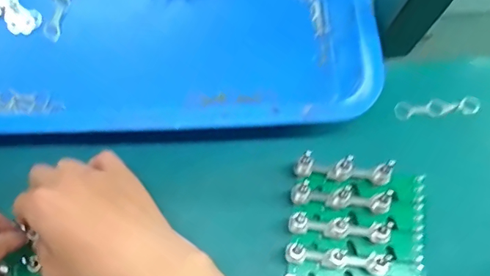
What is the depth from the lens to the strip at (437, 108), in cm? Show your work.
Edges: (394, 111), (480, 105)
True size parallel to the image plane ~ 8.2 cm
Apparent size = sqrt((480 - 394)**2 + (111 - 105)**2) = 86 px
Focal length ~ 430 px
Depth = focal length * true size / apparent size = 430 * 8.2 / 86 = 41.0 cm
